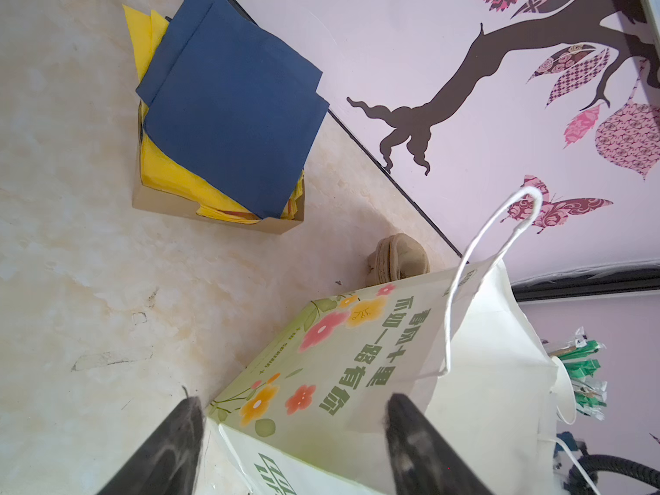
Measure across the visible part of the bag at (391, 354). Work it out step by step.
Actual size ≈ 29.2 cm
Opposite edges: (260, 354), (545, 354)
Size in the image = 545 − 260 = 285 px
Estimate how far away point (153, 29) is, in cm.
32.1
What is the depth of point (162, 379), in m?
0.31
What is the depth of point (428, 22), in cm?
46.8
